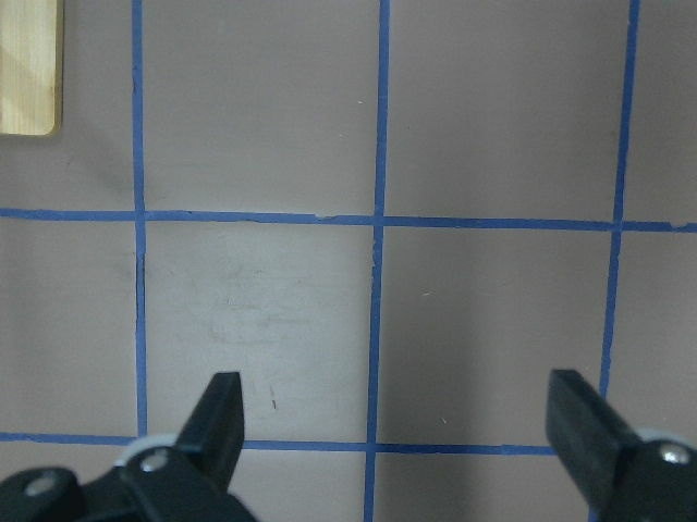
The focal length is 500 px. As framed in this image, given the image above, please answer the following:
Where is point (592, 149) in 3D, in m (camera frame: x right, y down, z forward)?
(0.242, -0.114, 0.506)

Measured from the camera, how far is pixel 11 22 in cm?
49.1

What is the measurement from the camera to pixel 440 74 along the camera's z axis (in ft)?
1.65

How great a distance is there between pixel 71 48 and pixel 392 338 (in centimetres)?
43.2

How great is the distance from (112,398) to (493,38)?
0.53 metres

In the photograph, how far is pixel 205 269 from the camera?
0.51 meters

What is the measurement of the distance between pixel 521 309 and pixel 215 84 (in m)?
0.38

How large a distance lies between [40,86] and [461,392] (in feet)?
1.70

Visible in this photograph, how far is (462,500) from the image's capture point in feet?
1.71

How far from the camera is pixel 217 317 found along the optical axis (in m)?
0.51

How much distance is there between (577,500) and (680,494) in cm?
51.0

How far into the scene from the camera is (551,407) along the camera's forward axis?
0.13m

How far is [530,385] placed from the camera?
51.7 cm

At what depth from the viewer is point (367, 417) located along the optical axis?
51.8cm

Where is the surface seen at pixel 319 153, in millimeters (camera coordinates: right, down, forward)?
(-32, -109, 505)

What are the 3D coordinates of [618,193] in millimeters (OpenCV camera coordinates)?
(269, -71, 508)

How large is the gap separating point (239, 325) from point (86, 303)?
0.512 feet

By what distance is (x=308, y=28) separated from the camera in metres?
0.50
